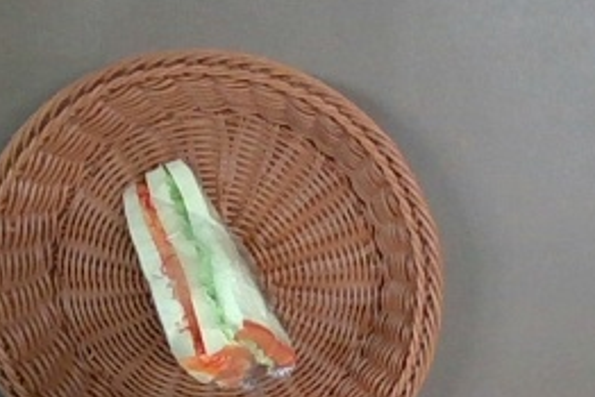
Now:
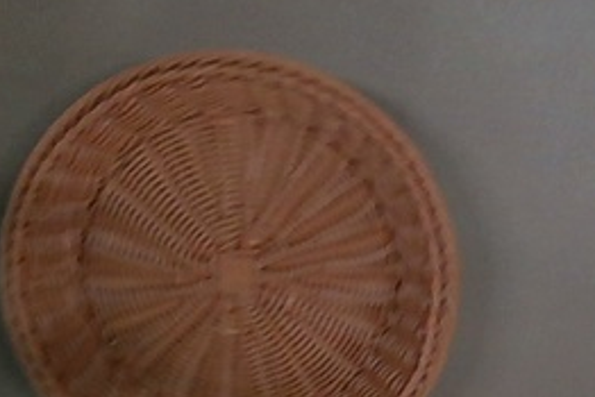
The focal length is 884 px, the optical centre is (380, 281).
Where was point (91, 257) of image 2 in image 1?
[64, 268]
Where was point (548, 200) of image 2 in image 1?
[532, 190]
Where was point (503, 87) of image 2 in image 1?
[480, 75]
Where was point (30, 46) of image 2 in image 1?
out of view
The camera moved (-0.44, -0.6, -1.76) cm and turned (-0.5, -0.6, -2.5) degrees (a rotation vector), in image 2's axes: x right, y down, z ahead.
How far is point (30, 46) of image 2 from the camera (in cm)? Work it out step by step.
Same point in image 1: out of view, so can't triangulate
Depth: about 58.3 cm
